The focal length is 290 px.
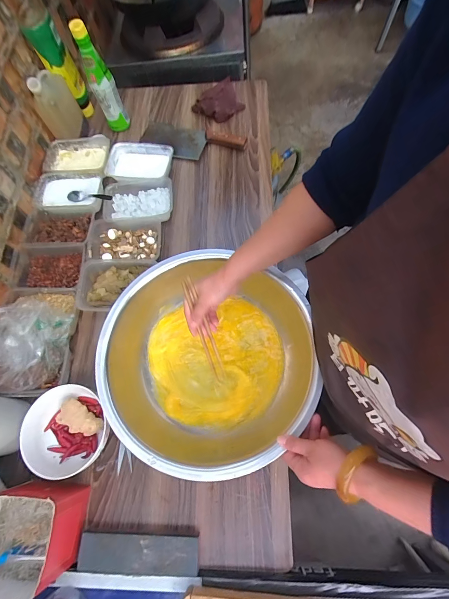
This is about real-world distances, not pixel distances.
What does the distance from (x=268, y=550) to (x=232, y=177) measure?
80.3 cm

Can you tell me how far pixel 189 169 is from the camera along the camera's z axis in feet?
2.614

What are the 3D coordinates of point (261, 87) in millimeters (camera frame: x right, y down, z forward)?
(112, -648, 887)

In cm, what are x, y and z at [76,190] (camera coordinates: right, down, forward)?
(-40.4, -29.8, 78.9)

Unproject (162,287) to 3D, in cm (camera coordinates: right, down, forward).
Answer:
(-12.4, -2.5, 58.4)

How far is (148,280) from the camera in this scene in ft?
1.830

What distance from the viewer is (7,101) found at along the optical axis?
26.26 inches

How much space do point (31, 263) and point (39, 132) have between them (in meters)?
0.348

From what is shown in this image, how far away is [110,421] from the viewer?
1.530 ft

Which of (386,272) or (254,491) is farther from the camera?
(254,491)

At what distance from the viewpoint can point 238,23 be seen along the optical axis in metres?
1.291

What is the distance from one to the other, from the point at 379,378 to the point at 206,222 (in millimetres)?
589

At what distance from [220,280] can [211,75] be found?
1.063m

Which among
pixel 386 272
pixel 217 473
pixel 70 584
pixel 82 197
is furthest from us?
pixel 82 197

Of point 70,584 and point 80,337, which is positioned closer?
point 70,584

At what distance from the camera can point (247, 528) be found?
50.2cm

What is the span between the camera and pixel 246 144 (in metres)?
0.799

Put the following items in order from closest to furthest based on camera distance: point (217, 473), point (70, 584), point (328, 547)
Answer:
point (217, 473)
point (70, 584)
point (328, 547)

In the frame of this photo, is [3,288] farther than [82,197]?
No

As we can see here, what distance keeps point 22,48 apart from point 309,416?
105.6 centimetres

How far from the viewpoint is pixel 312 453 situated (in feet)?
1.266

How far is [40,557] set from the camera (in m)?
0.441

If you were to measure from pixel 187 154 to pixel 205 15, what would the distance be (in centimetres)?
66.8
